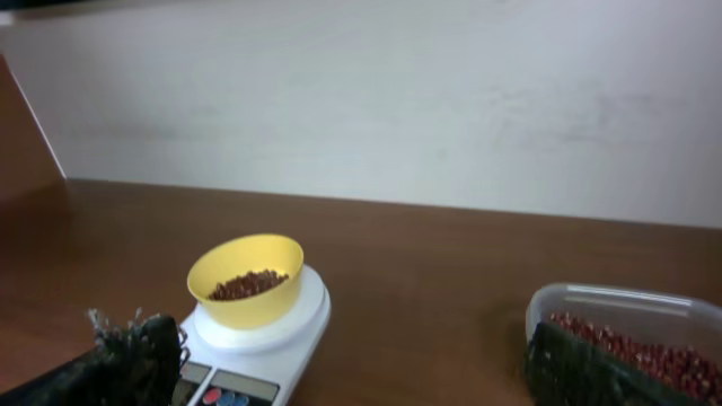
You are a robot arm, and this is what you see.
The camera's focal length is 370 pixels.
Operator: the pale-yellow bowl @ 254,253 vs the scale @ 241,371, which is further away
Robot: pale-yellow bowl
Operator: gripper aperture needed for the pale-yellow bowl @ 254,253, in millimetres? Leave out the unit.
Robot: 114
